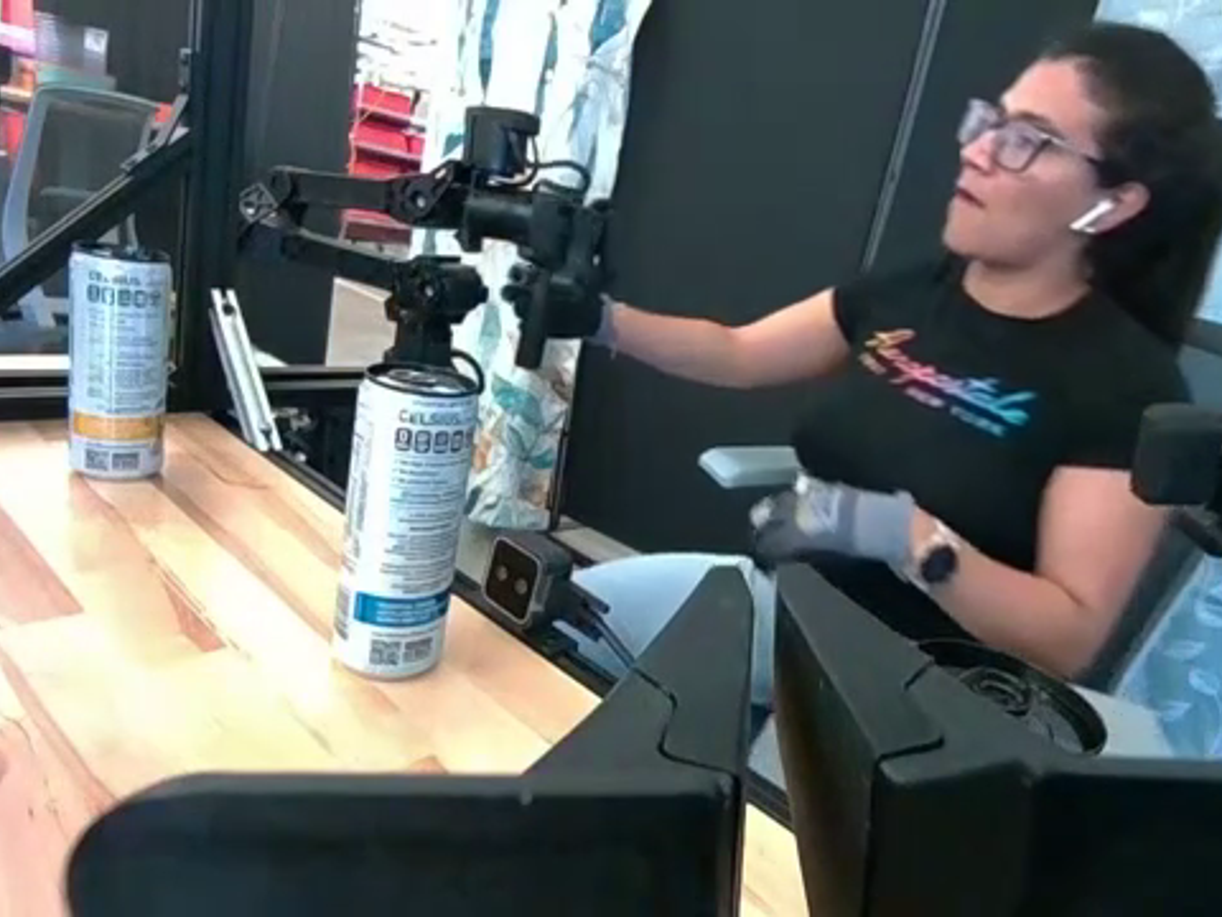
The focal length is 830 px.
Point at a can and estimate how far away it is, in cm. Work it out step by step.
Location: (118, 271)
Opposite edges: (120, 248), (120, 477)
Span in pixels = 477 − 248 = 229 px
Physical span ≈ 15.7 cm
Depth = focal length × physical span ÷ span in pixels = 830 × 15.7 ÷ 229 = 56.9 cm
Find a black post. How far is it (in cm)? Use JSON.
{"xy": [220, 92], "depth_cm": 63.8}
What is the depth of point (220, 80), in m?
0.636
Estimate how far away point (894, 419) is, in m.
0.767
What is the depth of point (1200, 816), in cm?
3.5
